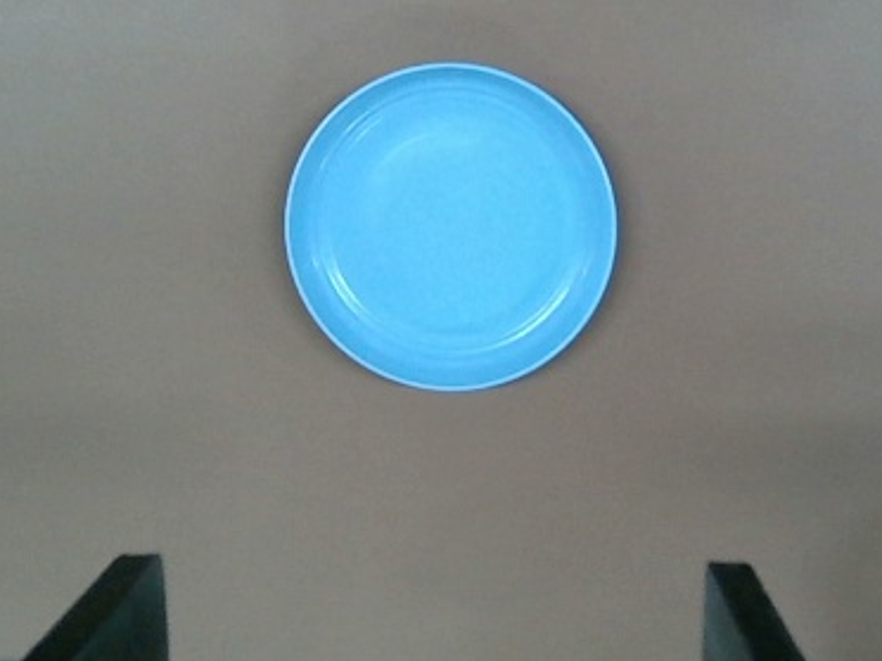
Query: From the fingertips, how far forward (along the gripper axis) is the blue plate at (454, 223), in cm? Format: JSON
Result: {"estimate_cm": 41.2}
Query: How far vertically does the blue plate sit from the gripper's forward line, in the gripper's own frame, in cm? Format: JSON Positive means up.
Result: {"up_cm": 2.9}
